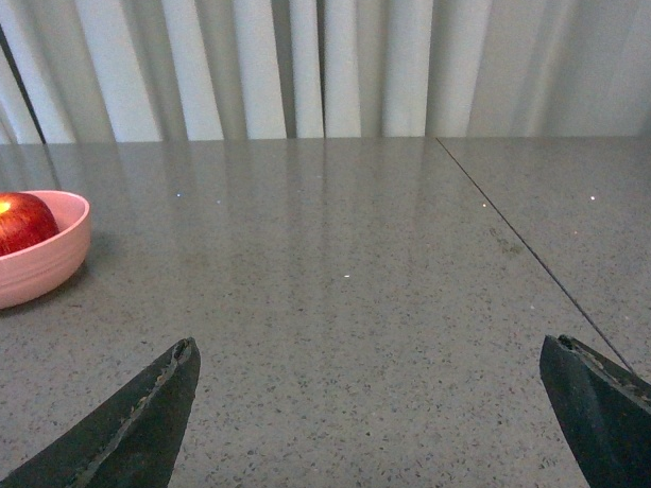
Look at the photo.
Prompt: Looking at this photo, is the spot at pixel column 122, row 158 or the spot at pixel column 366, row 232 farther from where the picture was taken?
Response: My answer is the spot at pixel column 122, row 158.

Prompt: Tell which is farther away: the spot at pixel column 579, row 385 or the spot at pixel column 332, row 312.
Response: The spot at pixel column 332, row 312 is further.

Prompt: Estimate, in the real 3D scene, the distance from the spot at pixel column 169, row 207 to the spot at pixel column 366, row 232.
Response: Straight line: 23.2 cm.

